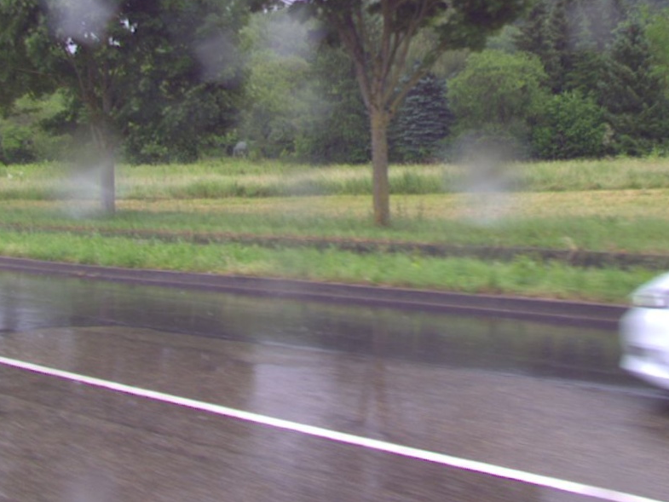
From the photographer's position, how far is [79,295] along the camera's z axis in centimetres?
1529

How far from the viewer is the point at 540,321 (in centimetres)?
1014

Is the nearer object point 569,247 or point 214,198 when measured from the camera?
point 569,247

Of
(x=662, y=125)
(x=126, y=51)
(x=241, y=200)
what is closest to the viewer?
(x=126, y=51)

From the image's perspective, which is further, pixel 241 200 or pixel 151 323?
pixel 241 200

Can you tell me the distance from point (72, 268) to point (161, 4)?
9.79 m

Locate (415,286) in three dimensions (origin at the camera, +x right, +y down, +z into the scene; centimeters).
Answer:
(104, 44, 1122)

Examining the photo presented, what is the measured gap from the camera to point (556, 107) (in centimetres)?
6570

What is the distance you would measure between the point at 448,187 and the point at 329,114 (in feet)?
127

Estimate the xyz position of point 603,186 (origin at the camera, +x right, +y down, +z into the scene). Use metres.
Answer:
(10.85, -2.56, 34.71)

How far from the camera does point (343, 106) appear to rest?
73470 millimetres

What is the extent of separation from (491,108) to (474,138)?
2.71 m

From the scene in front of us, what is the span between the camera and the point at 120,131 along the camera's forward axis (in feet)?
80.4

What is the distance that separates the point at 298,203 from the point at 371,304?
20.8 m

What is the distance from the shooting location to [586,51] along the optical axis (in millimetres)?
66850

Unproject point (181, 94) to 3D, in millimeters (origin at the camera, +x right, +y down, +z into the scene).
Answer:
(-5072, -5064, 27757)

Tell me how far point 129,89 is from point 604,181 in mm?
21371

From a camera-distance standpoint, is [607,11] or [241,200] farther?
[607,11]

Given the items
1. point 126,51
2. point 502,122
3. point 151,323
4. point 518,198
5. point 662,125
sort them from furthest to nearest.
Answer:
point 502,122, point 662,125, point 518,198, point 151,323, point 126,51

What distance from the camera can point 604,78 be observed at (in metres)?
66.5

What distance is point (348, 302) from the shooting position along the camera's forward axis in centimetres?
1166

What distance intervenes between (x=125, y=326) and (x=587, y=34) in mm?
53248

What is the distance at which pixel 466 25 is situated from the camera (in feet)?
58.8
